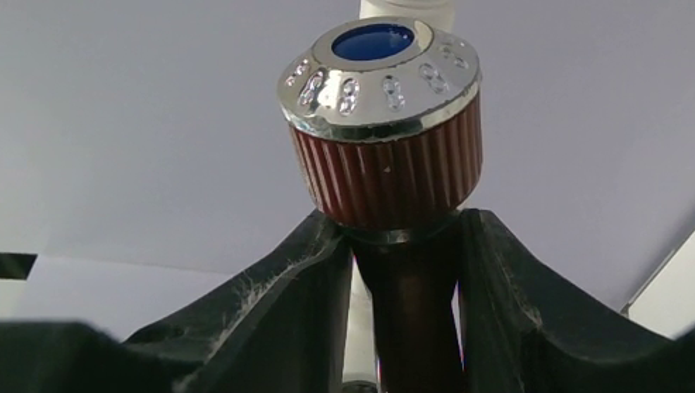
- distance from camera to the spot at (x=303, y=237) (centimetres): 11.7
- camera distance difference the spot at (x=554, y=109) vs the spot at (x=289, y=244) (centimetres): 50.3
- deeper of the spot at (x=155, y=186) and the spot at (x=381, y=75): spot at (x=155, y=186)
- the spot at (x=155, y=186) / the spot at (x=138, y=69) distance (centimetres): 21.2
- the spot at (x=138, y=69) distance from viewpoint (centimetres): 63.9
